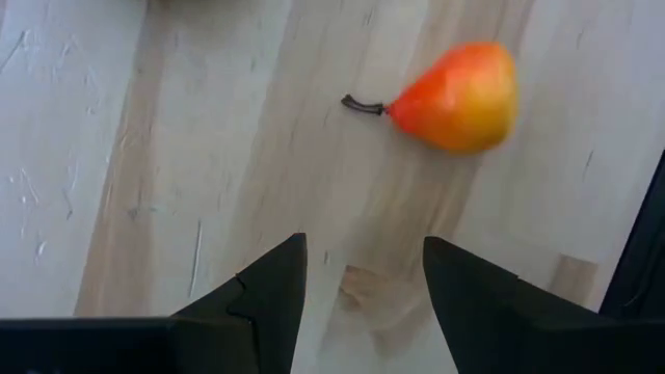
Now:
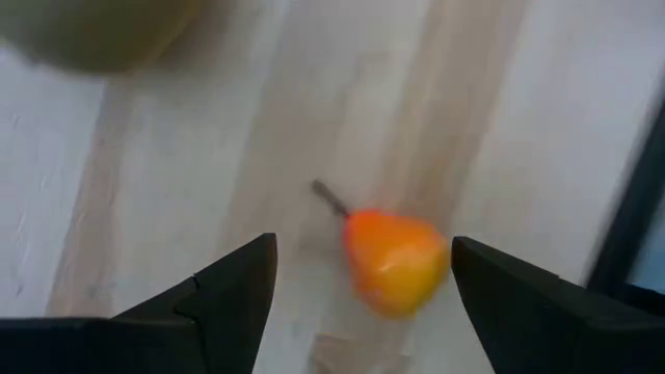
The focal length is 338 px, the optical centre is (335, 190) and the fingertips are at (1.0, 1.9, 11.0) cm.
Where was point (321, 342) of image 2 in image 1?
[351, 273]
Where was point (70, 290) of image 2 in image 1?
[113, 212]
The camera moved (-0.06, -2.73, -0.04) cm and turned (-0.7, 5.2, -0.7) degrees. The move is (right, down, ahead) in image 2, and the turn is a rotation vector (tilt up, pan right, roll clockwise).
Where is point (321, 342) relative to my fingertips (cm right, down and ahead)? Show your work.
Same point in image 1: (351, 273)
Lens distortion: small
Corrected for the turn = (351, 273) rotated by (0.7, -5.2, 0.7) degrees = (319, 269)
Parallax in y = 269 - 342 = -73 px
Pixels from centre = 269 - 190 = 79 px
Depth = (focal length * move down - pixels from centre * move ahead) / parallax = (338 * (-2.73) - 79 * (-0.04)) / (-73) = (-922.74 - (-3.16)) / (-73) = -919.58 / (-73) = 12.6 cm
Right of the camera = (x - centre x) * depth / focal length = (321 - 335) * 12.6 / 338 = -0.5 cm
Down from the camera = (y - centre y) * depth / focal length = (342 - 190) * 12.6 / 338 = 5.7 cm
From the fingertips = (right, down, depth) - fingertips = (-0.5, 5.7, 12.6) - (1.0, 1.9, 11.0) = (-1.5, 3.8, 1.6) cm
Would closing now pinch that exact spot? no
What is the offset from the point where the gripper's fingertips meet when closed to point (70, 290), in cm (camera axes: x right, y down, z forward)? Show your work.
Same point in image 1: (113, 212)
Lens distortion: small
Corrected for the turn = (113, 212) rotated by (0.7, -5.2, 0.7) degrees = (66, 206)
Parallax in y = 206 - 290 = -84 px
Pixels from centre = 206 - 190 = 16 px
Depth = (focal length * move down - pixels from centre * move ahead) / parallax = (338 * (-2.73) - 16 * (-0.04)) / (-84) = (-922.74 - (-0.64)) / (-84) = -922.1 / (-84) = 11.0 cm
Right of the camera ~ -8.8 cm
Down from the camera ~ 3.3 cm
From the fingertips = (right, down, depth) - fingertips = (-8.8, 3.3, 11.0) - (1.0, 1.9, 11.0) = (-9.8, 1.4, 0.0) cm
Would closing now pinch that exact spot? no
